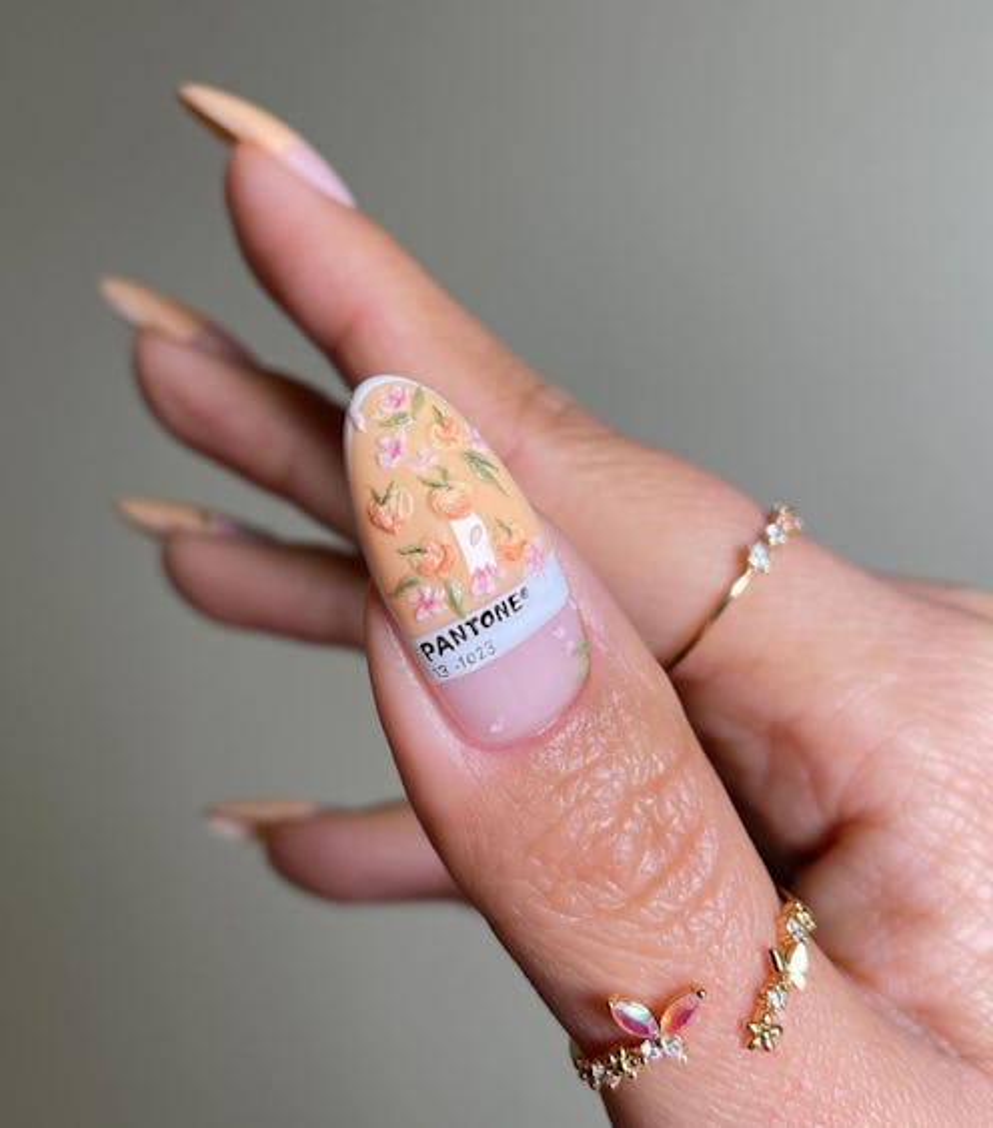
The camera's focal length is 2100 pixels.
dist the butterfly ring at (647, 1034) to the white label on nail at (493, 626): 3.1 cm.
the gold ring at (753, 568) depth: 17.9 cm.
the spot at pixel (245, 391) to the long almond-shaped nail at (463, 561) depth separation: 7.6 cm.
dist the long almond-shaped nail at (463, 561) to the gold ring at (753, 568): 3.9 cm.
estimated depth of the white label on nail at (493, 626): 15.0 cm.
